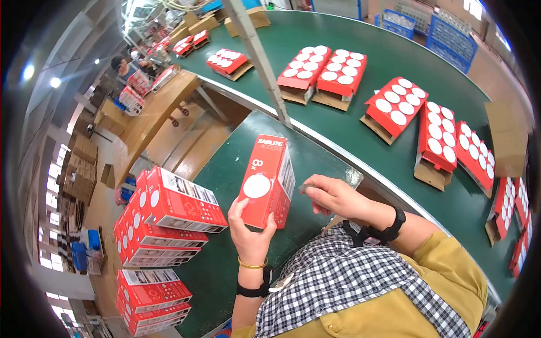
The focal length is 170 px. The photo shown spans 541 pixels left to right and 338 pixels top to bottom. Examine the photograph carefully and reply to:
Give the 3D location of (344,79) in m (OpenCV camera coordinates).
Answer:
(0.309, -0.410, 0.671)

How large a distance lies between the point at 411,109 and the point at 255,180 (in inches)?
27.09

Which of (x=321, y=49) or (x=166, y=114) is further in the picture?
(x=166, y=114)

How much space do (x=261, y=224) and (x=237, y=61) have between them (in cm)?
106.2

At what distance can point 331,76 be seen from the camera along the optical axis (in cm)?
69.7

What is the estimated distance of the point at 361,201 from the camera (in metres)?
0.273

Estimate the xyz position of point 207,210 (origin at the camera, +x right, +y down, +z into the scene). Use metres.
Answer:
(-0.249, 0.147, 0.579)

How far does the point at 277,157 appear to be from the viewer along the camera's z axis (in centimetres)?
33.4

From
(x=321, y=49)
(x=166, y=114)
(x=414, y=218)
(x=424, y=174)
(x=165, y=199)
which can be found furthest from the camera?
(x=166, y=114)

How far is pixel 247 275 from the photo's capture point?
0.994 feet

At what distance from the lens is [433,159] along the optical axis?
1.493 feet

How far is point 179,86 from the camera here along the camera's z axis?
1.238 metres

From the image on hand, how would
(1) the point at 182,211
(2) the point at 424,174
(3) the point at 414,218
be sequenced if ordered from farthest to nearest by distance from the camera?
(2) the point at 424,174
(1) the point at 182,211
(3) the point at 414,218

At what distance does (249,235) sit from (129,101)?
1834 mm

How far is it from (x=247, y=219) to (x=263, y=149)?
14.1 cm

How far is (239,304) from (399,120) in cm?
79.6

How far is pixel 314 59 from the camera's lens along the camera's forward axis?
2.495 ft

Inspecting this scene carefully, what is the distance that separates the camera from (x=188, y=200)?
0.500 m

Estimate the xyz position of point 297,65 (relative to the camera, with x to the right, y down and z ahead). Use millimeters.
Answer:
(106, -540, 779)

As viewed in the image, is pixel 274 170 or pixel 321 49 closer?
pixel 274 170

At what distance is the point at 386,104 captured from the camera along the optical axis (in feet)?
1.898

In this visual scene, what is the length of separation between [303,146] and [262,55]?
0.388m

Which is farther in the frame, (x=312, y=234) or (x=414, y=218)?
(x=312, y=234)
